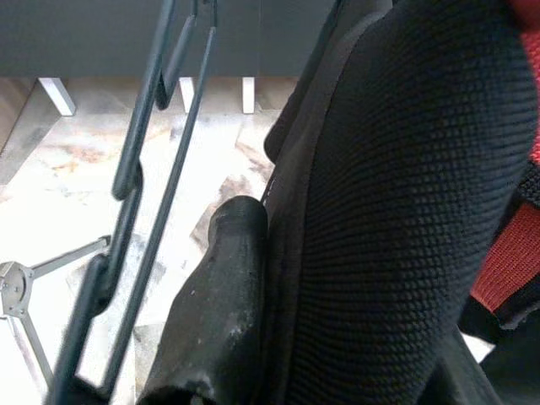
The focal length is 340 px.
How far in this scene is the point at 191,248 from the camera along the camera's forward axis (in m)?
0.84

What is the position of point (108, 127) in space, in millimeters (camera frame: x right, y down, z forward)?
(-497, -232, 1035)

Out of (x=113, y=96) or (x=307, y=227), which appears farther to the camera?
(x=113, y=96)

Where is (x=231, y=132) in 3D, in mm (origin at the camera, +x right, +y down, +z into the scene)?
(-122, -218, 1048)

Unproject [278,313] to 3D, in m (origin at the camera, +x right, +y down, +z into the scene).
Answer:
(0.001, 0.021, 0.065)

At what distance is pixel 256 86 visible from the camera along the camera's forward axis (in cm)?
115.2

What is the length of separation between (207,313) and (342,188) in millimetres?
32

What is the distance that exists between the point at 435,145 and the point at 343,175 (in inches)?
0.62

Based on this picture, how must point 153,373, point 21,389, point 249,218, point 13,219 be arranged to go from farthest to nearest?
point 13,219
point 21,389
point 249,218
point 153,373

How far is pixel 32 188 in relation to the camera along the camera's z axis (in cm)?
90.2

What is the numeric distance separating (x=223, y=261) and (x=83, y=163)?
1.04m

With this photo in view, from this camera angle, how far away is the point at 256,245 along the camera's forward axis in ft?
0.24

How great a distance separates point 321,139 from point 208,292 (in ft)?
0.12

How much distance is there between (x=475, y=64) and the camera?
0.06 metres

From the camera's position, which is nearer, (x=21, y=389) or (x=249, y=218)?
(x=249, y=218)

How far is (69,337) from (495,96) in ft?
0.32

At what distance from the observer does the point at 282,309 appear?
64mm

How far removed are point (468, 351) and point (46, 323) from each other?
868 millimetres

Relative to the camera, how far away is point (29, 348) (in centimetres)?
52.4

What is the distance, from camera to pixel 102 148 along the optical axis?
39.02 inches

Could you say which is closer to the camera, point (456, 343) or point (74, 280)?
point (456, 343)

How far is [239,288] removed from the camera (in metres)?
0.06

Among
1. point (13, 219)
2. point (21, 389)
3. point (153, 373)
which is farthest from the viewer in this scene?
point (13, 219)
